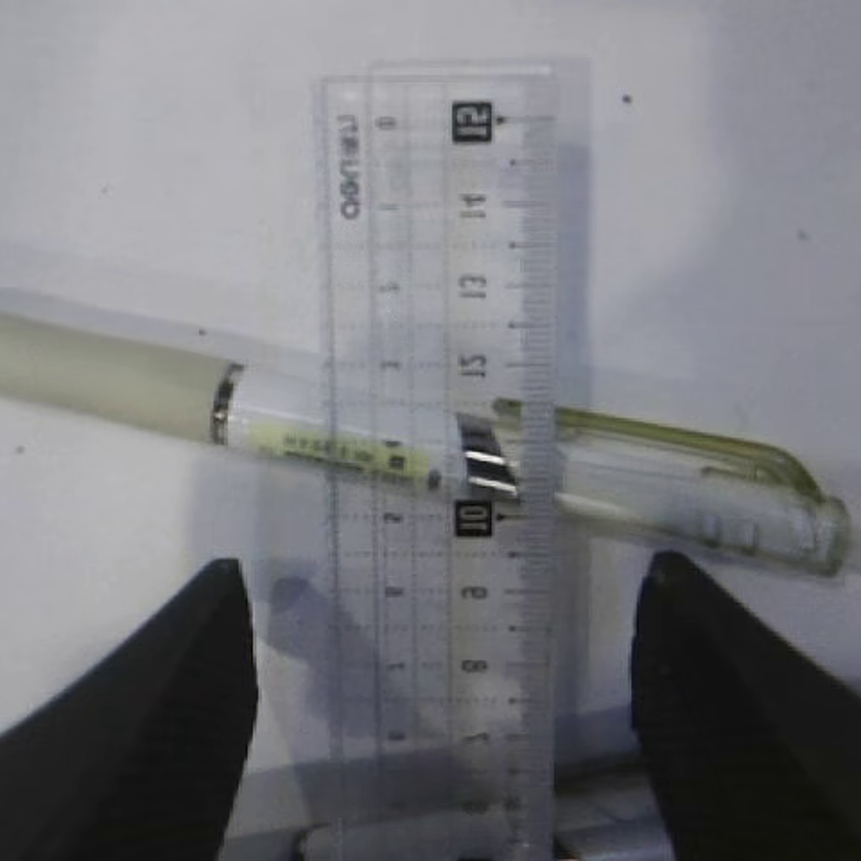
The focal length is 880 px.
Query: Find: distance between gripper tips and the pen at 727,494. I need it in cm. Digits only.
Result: 4.1
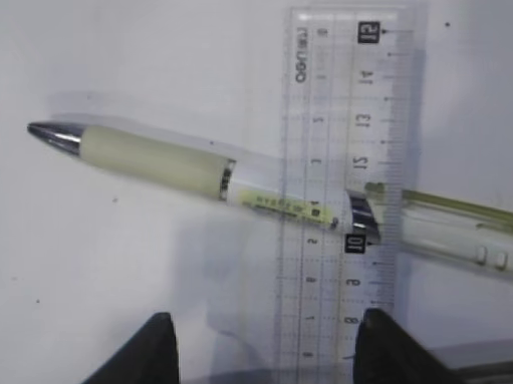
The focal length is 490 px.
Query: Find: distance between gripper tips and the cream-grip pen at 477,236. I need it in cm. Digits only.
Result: 5.8
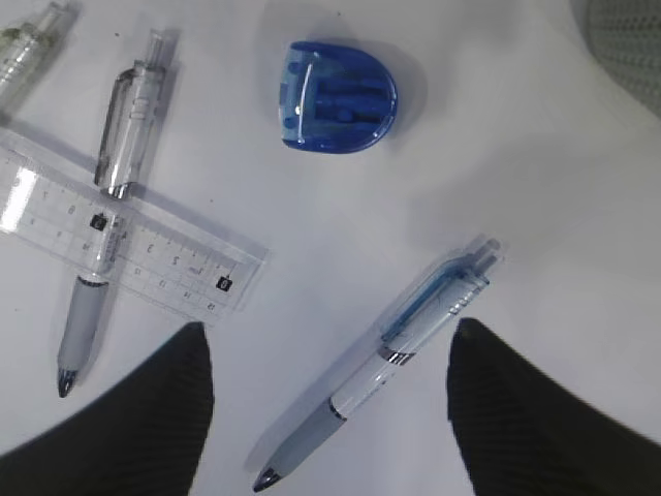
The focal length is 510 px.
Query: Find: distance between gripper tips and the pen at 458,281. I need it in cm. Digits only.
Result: 10.0
